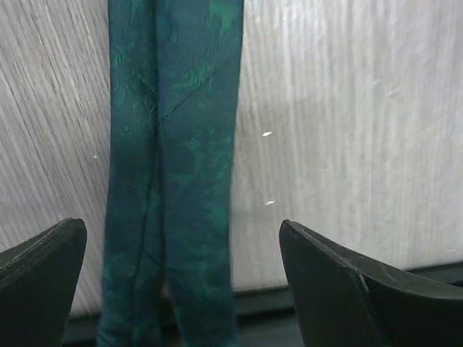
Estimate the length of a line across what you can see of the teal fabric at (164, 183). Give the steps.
Real size ≈ 5.4 cm
Edges: (109, 183), (228, 185)
Size in pixels = sqrt((228 - 109)^2 + (185 - 183)^2) = 119 px
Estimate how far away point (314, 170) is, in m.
0.157
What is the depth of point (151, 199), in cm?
15.4
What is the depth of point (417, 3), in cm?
12.9
